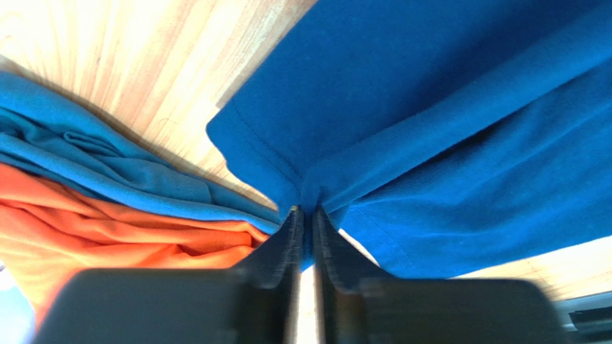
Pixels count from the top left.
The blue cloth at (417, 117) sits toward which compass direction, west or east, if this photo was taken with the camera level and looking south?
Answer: West
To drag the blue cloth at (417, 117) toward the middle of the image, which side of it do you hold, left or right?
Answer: Left
